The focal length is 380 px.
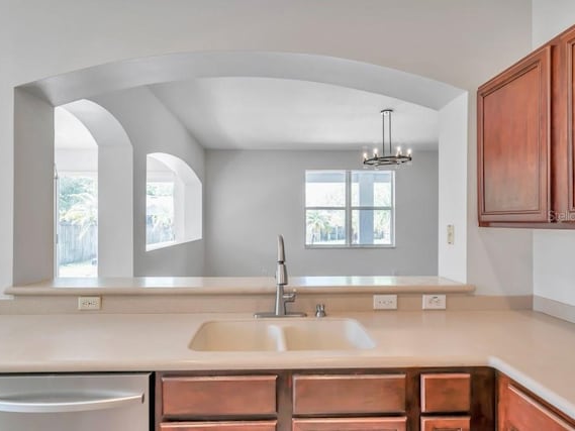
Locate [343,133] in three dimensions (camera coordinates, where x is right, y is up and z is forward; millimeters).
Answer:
(855, 1260, 5887)

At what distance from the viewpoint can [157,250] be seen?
4.19 meters

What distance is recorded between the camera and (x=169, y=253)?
15.5 ft

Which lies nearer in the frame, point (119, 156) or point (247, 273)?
point (119, 156)

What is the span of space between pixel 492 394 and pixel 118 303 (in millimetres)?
1645

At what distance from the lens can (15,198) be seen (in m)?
1.88

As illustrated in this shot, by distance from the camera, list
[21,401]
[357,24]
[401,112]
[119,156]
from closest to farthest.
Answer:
[21,401], [357,24], [119,156], [401,112]

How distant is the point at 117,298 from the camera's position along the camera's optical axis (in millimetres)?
1884

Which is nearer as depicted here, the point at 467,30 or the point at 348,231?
the point at 467,30

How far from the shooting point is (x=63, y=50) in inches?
74.3

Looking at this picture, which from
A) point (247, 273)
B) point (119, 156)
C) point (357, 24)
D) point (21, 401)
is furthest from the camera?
point (247, 273)

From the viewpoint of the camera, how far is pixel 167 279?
84.8 inches

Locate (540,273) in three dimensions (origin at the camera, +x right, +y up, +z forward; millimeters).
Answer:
(1255, -286, 1909)

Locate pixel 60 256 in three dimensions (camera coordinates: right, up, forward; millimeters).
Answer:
(-3875, -707, 6468)

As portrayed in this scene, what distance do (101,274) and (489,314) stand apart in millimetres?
3087

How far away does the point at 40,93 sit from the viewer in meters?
2.03

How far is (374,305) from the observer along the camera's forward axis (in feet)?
6.27

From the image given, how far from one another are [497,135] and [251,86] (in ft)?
8.48

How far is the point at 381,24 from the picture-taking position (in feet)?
6.30

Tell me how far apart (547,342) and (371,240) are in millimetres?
6080

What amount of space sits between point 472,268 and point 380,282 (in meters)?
0.46

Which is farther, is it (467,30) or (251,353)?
(467,30)

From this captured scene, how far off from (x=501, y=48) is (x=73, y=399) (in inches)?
94.3
